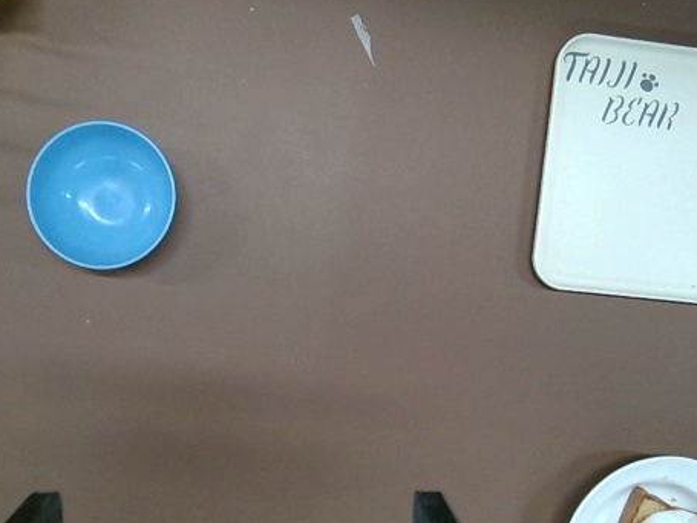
How wide is the blue bowl from the gripper's point of view? In centimeters, please. Just the number. 13
What distance separates the blue bowl from the camera? In centimeters, please. Just the number. 57
